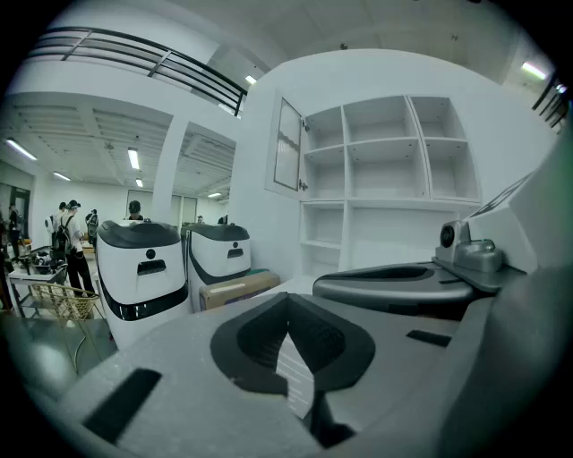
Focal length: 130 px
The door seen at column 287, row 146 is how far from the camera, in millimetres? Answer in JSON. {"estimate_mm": 692}
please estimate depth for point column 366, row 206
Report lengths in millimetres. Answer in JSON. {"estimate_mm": 750}
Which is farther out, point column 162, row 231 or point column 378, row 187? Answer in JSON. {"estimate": "point column 378, row 187"}
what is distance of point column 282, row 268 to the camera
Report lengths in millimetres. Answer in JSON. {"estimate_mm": 1184}
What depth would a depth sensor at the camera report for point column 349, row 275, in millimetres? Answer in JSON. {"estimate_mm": 84}
